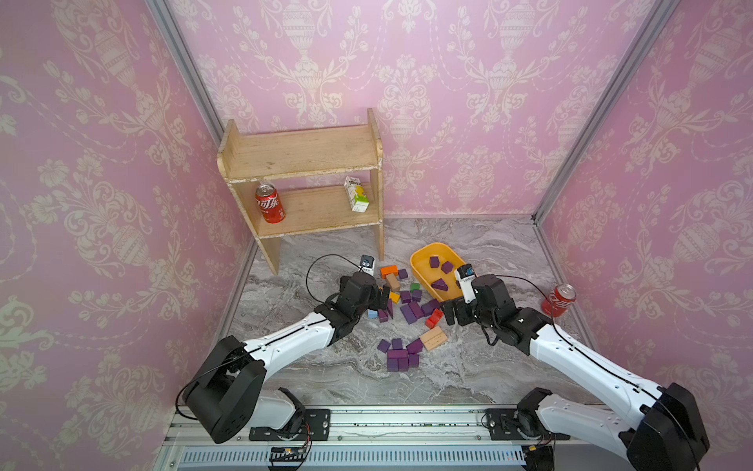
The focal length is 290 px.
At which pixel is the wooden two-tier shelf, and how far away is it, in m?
(308, 210), 0.959 m
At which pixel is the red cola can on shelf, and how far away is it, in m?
(267, 199), 0.839 m
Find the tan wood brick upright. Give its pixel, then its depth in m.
(394, 283), 1.000 m
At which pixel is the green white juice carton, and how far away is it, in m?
(356, 193), 0.925 m
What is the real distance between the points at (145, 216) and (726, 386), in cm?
130.3
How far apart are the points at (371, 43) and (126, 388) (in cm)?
101.2
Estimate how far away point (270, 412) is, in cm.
56.8
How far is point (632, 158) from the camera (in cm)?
80.6
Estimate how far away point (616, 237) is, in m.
0.855
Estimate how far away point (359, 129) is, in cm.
86.0
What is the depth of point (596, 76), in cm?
83.0
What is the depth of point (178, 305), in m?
0.791
